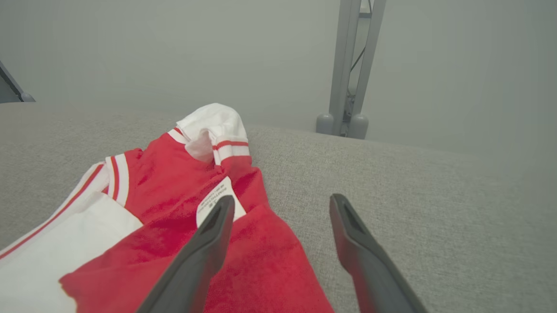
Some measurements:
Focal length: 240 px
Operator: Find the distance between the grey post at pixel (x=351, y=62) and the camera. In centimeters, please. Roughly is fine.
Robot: It's roughly 47 centimeters from the lens.
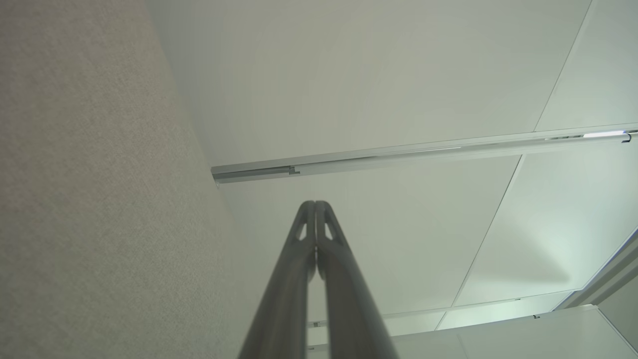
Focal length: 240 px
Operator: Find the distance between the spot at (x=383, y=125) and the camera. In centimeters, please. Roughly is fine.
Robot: It's roughly 68 centimeters from the lens.
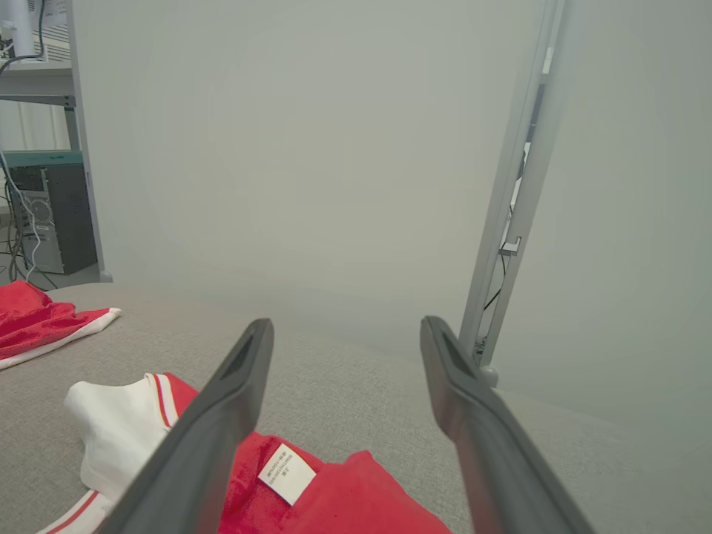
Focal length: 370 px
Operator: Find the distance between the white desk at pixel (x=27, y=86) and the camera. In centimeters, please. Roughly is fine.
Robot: It's roughly 95 centimeters from the lens.
